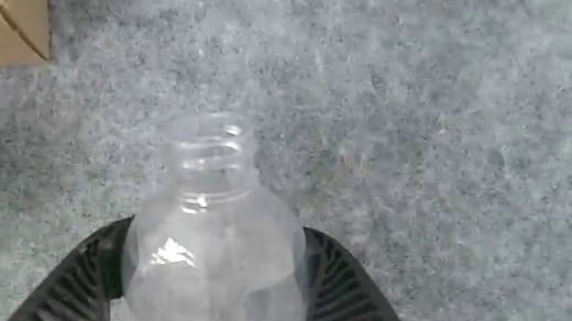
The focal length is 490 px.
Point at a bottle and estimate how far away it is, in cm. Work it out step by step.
Pixel: (216, 286)
Opposite edges: (122, 268), (305, 268)
Size in the image = 305 - 122 = 183 px
Actual size: about 4.6 cm
Distance = focal length * actual size / size in the image = 490 * 4.6 / 183 = 12.3 cm
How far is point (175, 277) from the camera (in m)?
0.123
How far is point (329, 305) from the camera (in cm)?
10.3
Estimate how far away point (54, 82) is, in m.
0.189
